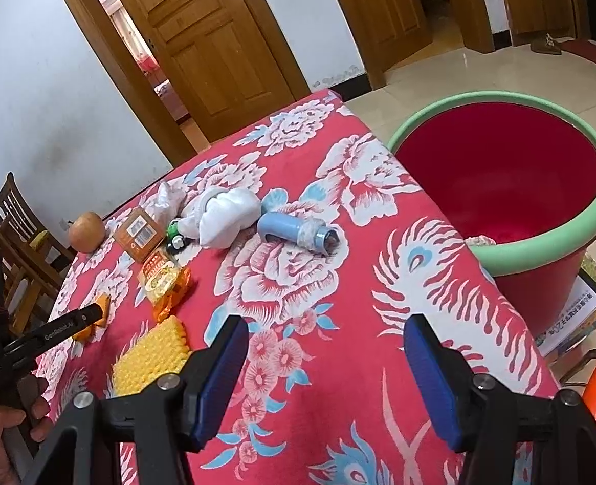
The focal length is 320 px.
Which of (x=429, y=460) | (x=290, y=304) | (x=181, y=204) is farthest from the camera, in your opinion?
(x=181, y=204)

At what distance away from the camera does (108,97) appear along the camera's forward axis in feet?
4.961

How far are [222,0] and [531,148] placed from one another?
1.932m

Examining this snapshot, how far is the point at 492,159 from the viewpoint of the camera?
339mm

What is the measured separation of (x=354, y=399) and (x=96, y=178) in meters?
2.303

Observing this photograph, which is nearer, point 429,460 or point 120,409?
point 120,409

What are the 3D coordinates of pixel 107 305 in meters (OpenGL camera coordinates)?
(-0.224, -0.073, -0.313)

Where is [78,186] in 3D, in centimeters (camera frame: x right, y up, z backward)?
(-160.7, 39.8, -184.7)

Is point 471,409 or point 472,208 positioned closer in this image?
point 471,409

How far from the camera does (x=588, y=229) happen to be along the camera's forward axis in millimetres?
143

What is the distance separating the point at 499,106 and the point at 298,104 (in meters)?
0.296

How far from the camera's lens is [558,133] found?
0.240 meters

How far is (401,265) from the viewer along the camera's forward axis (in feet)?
0.601

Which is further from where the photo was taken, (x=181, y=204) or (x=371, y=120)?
(x=371, y=120)

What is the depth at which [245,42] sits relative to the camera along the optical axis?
5.446 ft

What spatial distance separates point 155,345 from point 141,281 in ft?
0.286

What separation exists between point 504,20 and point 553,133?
214.3cm

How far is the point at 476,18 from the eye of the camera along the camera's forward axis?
1437mm

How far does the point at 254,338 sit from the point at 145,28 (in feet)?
7.713

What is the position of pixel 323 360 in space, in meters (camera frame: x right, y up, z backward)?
(0.013, -0.065, -0.165)

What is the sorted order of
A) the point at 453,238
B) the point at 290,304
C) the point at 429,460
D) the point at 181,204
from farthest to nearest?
the point at 181,204 → the point at 290,304 → the point at 453,238 → the point at 429,460

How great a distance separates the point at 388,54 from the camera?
1.865 metres

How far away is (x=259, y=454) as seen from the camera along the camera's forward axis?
0.460 ft
